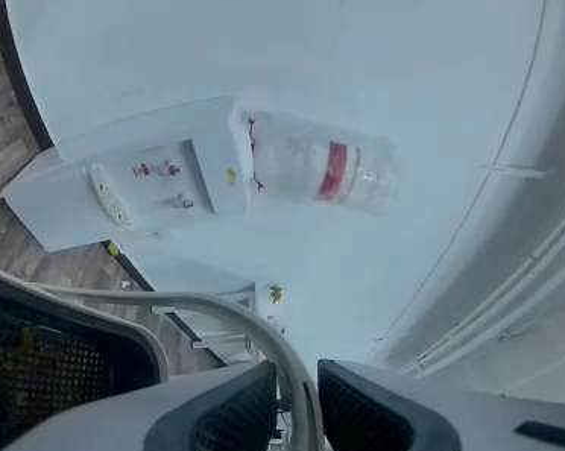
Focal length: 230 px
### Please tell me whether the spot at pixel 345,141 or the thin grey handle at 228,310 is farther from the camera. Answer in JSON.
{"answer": "spot at pixel 345,141"}

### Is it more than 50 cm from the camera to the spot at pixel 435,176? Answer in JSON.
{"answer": true}

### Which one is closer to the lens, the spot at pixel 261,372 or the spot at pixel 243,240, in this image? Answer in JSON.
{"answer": "spot at pixel 261,372"}

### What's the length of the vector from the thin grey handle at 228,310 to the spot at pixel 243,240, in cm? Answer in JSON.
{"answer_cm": 103.8}

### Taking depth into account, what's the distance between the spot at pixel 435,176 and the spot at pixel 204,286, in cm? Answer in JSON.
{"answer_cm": 143.9}

